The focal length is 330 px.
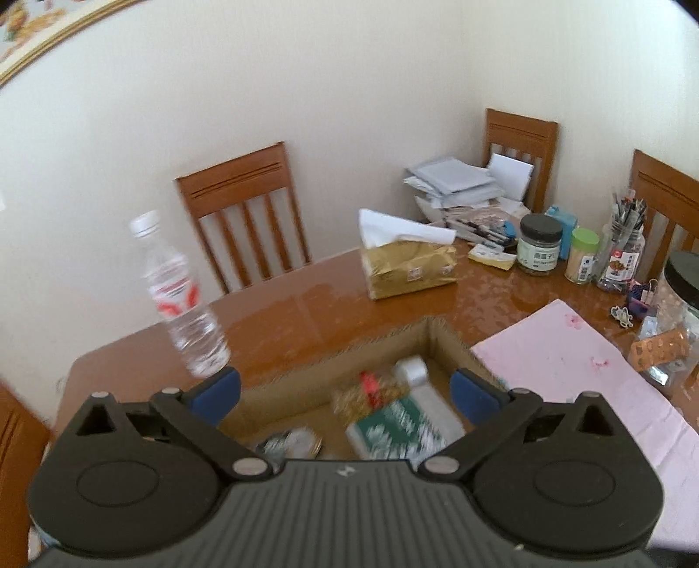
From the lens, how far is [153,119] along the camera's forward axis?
0.812 metres

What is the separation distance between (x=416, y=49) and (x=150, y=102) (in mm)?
997

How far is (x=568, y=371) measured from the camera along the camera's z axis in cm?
30.7

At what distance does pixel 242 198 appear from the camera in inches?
40.37

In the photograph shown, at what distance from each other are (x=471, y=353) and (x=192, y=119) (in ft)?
3.480

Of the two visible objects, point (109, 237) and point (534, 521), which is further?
point (109, 237)

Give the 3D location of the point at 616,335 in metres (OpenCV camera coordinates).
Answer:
(0.366, 0.056, 0.323)

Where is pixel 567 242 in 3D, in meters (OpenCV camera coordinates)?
(0.363, -0.084, 0.439)

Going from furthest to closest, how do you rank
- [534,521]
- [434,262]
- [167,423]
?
[434,262] > [167,423] > [534,521]

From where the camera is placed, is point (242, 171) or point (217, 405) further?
point (242, 171)

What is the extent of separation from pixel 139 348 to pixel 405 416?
0.458 meters

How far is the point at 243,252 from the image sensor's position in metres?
1.128

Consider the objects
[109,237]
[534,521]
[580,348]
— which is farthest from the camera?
[109,237]

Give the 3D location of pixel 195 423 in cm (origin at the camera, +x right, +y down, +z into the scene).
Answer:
(-4.0, 3.4, 7.4)

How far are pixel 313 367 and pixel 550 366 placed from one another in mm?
271

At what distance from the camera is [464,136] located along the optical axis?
128.5 centimetres

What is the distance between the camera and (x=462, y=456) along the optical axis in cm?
6.2

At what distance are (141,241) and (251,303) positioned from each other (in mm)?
236

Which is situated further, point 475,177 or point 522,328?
point 475,177

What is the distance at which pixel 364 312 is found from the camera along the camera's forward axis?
18.08 inches

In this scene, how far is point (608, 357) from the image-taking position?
0.301 meters

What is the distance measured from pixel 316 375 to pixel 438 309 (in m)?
0.213

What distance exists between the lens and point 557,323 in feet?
1.198
